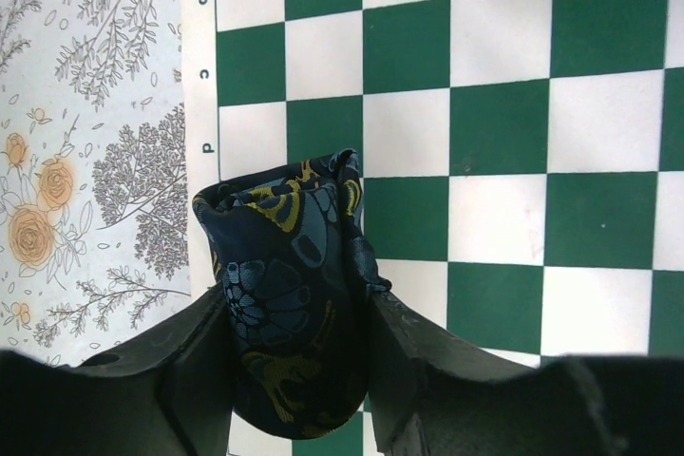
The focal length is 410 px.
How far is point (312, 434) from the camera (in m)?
0.119
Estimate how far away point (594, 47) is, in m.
0.154
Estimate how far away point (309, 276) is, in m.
0.112
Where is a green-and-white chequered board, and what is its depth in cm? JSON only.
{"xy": [517, 108], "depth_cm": 16.4}
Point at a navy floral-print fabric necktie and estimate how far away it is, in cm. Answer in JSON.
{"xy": [295, 271], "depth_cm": 11.0}
